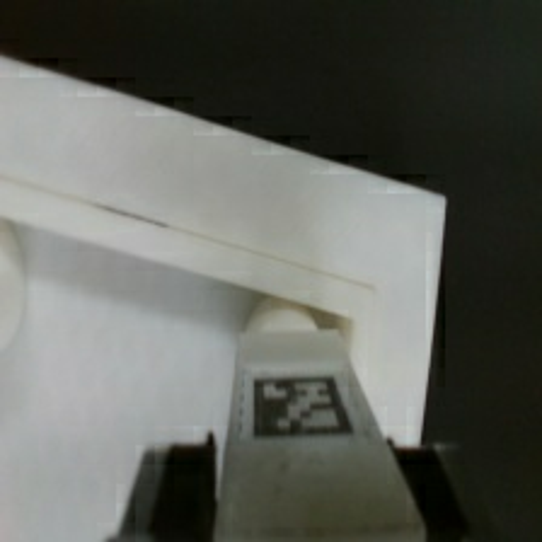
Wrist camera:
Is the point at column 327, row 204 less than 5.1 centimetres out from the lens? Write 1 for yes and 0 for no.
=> 0
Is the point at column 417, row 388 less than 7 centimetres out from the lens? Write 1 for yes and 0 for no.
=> 0
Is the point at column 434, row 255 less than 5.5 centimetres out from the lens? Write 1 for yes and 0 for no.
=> 0
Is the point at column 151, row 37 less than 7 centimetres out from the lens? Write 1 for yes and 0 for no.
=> 0
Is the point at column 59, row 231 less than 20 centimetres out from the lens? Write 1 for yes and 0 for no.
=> 1
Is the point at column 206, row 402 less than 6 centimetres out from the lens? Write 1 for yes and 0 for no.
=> 0
